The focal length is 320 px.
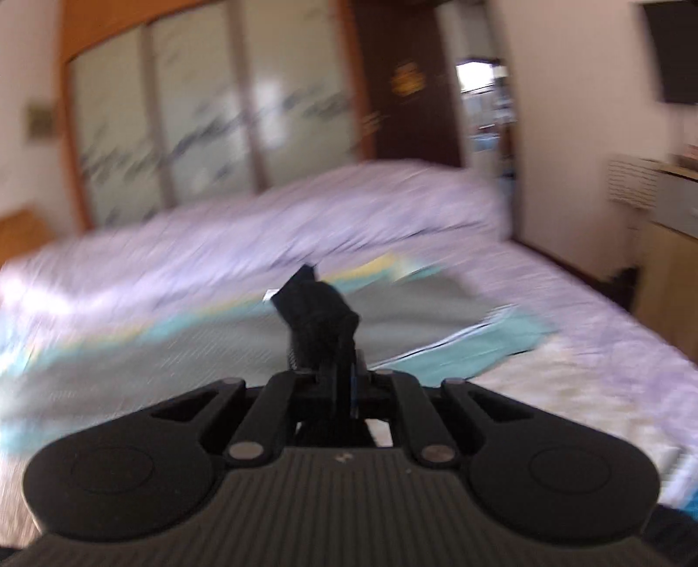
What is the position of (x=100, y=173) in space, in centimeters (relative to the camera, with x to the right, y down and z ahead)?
(-187.0, -85.0, 189.8)

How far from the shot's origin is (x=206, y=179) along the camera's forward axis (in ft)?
6.971

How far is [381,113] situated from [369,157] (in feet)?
1.275

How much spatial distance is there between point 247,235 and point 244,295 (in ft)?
1.044

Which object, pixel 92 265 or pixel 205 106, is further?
pixel 205 106

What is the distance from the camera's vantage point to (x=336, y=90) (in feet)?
6.437

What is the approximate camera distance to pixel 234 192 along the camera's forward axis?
86.41 inches

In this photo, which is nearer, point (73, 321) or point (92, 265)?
point (73, 321)

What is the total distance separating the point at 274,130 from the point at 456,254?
69.12 inches

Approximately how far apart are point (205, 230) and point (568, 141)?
180.1 cm

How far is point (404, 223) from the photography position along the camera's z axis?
3.348 ft

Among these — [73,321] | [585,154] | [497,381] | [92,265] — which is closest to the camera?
[497,381]

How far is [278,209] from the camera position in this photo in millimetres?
1049

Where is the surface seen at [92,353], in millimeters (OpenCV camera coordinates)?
(-575, 159, 572)

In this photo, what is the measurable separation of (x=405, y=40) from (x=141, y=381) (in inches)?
107.46

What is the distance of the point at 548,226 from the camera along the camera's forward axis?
1.683m

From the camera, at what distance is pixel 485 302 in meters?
0.557

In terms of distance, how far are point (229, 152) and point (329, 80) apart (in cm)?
86.3

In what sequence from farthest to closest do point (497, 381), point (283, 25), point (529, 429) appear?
point (283, 25)
point (497, 381)
point (529, 429)

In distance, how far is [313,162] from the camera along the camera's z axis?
2.147m

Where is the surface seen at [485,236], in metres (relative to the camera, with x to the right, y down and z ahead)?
(0.416, -0.138, 0.889)

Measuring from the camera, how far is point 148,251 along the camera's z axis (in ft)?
3.359

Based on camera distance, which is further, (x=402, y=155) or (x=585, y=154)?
(x=402, y=155)
